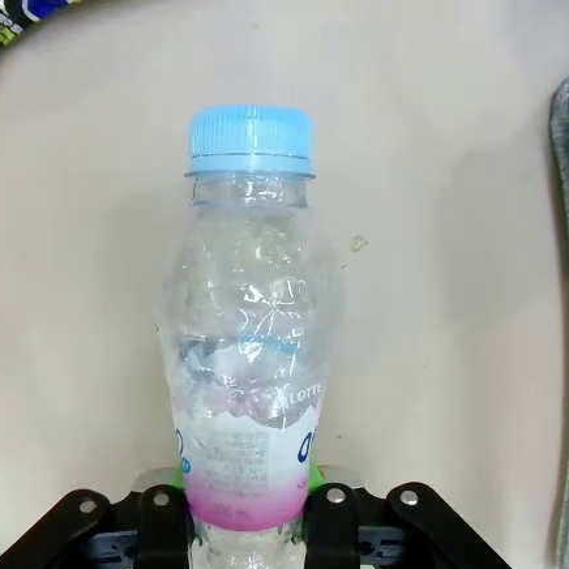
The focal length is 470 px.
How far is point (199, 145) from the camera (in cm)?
9.8
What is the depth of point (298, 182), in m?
0.10
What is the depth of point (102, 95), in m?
0.15
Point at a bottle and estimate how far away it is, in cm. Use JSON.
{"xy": [246, 339], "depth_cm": 9.2}
